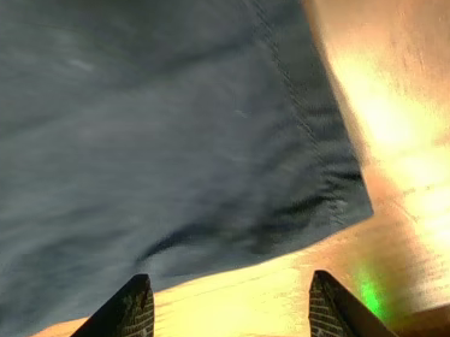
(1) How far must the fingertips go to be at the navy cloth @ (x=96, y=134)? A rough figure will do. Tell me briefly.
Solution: Estimated at 3 in.
